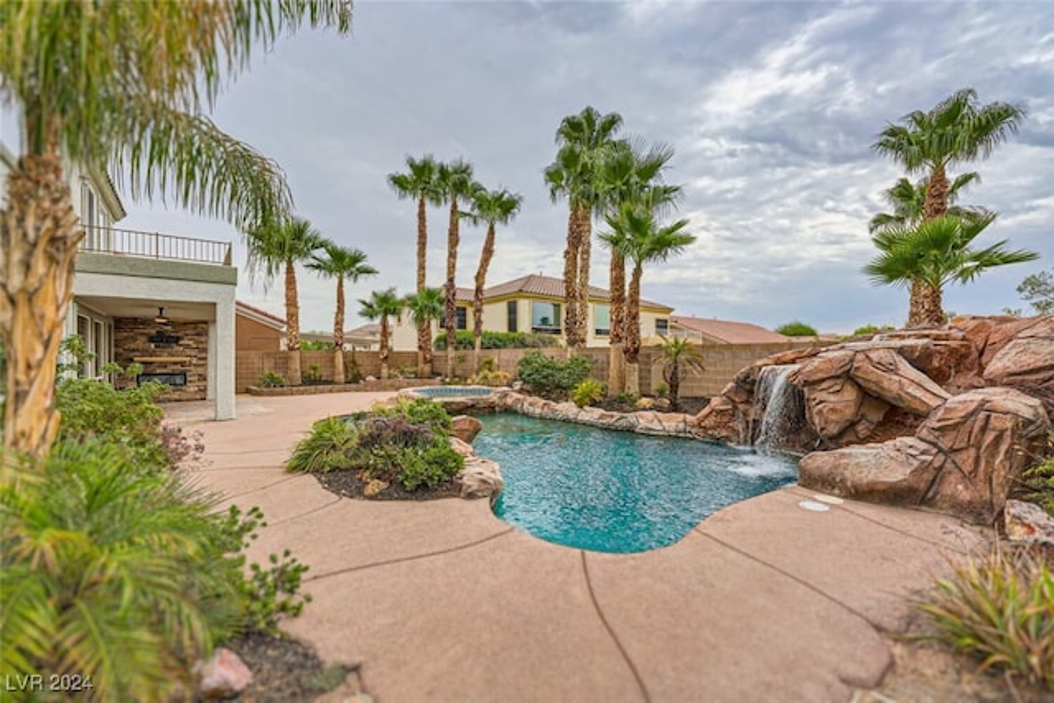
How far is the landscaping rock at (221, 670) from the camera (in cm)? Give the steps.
Opposite edges: (196, 673), (252, 673)
Actual size ≈ 26.1 cm
Apparent size = 252 − 196 = 56 px
Focal length ≈ 440 px
Depth = focal length × actual size ÷ apparent size = 440 × 26.1 ÷ 56 = 205.1 cm
